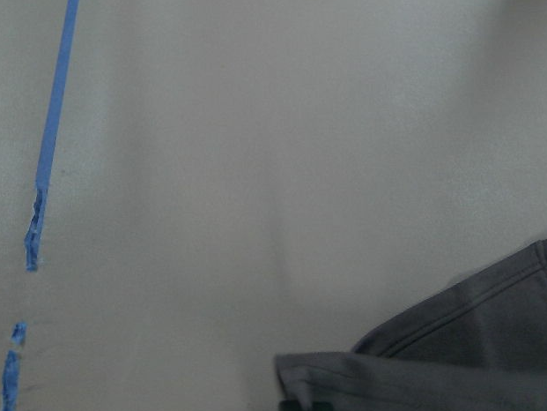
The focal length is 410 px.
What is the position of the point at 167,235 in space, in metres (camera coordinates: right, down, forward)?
(-0.066, 0.019, 0.256)

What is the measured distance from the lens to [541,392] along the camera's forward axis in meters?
0.21

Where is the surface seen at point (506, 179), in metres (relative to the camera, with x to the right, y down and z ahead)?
(0.144, -0.016, 0.252)

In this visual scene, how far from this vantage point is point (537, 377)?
213mm

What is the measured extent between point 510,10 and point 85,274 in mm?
346

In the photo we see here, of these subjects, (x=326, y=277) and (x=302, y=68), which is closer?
(x=326, y=277)

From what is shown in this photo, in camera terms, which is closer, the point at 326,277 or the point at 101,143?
the point at 326,277

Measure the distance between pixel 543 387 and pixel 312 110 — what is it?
0.683ft

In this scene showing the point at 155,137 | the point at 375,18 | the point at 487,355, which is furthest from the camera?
the point at 375,18

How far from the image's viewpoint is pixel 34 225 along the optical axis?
0.27m

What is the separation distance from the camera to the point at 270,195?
26.0cm

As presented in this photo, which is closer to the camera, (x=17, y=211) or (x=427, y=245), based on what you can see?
(x=427, y=245)

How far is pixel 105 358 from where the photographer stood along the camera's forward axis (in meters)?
0.23

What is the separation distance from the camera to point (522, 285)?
0.23m

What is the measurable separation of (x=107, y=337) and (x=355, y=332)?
0.14m

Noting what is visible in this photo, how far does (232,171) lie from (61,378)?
15.6cm

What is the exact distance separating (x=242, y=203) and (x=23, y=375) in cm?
16.0

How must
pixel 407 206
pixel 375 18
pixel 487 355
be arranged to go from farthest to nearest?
pixel 375 18 > pixel 407 206 > pixel 487 355

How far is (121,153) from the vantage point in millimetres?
279

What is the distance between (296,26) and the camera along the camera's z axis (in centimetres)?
30.6

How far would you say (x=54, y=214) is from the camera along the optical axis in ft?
0.88

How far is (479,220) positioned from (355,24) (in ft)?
0.55

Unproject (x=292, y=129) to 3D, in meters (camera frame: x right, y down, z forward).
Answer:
(0.013, -0.051, 0.276)
